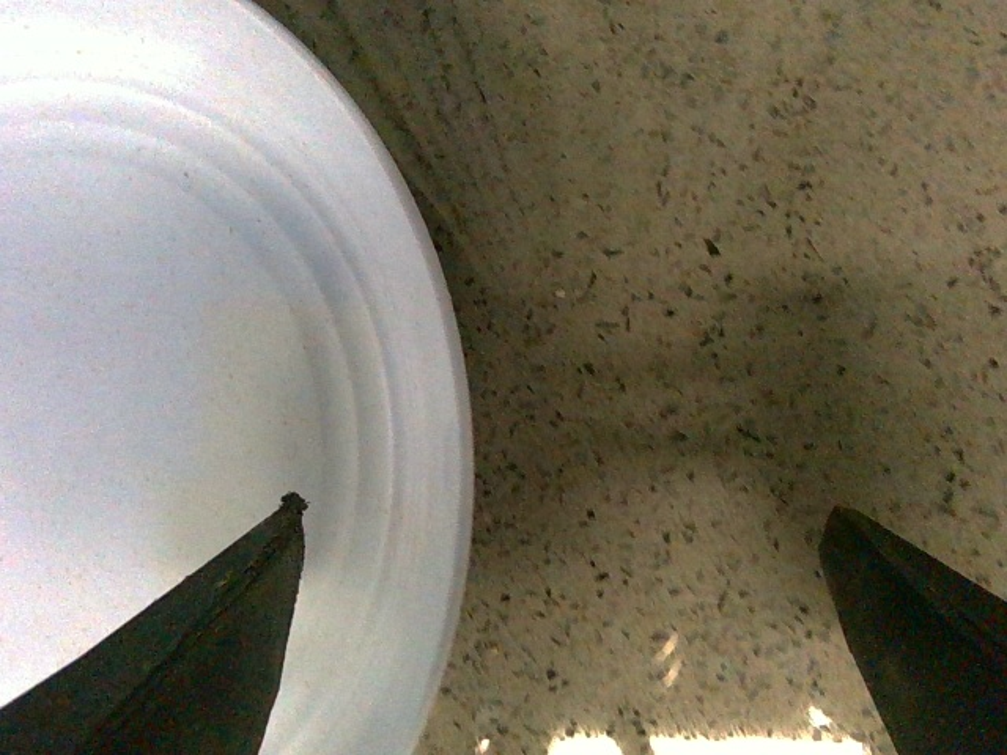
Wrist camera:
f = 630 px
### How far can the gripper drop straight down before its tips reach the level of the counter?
0.028 meters.

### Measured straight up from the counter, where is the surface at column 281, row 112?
0.017 meters.

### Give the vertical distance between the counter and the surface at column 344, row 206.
0.016 meters.

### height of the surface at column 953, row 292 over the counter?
0.000 meters.

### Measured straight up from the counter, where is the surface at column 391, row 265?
0.018 meters.

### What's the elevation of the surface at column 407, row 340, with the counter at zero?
0.016 meters.

